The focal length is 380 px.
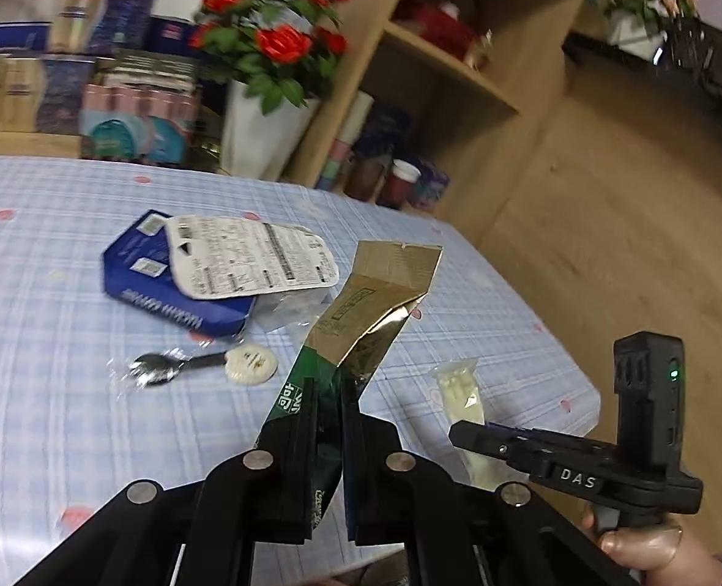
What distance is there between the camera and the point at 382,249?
14.9cm

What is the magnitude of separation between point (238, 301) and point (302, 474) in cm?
26.6

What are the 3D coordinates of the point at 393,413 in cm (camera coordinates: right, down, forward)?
(3.4, 12.0, 36.2)

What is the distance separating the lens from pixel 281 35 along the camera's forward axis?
45.6 cm

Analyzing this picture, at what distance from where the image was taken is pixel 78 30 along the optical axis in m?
0.44

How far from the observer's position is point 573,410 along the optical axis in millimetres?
516

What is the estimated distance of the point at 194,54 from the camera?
628 millimetres

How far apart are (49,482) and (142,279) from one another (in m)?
0.19

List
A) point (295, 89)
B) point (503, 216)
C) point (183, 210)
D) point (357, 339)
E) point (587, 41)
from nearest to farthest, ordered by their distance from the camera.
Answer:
point (357, 339), point (183, 210), point (295, 89), point (587, 41), point (503, 216)

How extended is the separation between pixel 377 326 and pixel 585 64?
1.00 metres

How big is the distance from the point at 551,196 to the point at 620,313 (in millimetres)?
332

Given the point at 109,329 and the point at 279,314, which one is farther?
the point at 279,314

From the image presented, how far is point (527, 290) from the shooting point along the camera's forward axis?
0.88 metres

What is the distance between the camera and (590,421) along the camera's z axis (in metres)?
0.56

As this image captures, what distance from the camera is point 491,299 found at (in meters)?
0.68

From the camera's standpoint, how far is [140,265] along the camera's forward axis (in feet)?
0.99

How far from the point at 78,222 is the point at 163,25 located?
534mm

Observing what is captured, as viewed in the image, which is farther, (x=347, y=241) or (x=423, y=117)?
(x=423, y=117)

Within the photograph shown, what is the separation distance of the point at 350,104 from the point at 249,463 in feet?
2.31

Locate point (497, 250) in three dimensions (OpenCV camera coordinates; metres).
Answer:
(0.368, -0.113, 0.967)

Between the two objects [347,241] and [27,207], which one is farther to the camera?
[347,241]

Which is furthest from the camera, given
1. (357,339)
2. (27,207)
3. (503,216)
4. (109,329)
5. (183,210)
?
(503,216)

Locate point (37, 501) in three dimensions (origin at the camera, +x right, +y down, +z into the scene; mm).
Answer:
(-204, 138, 146)
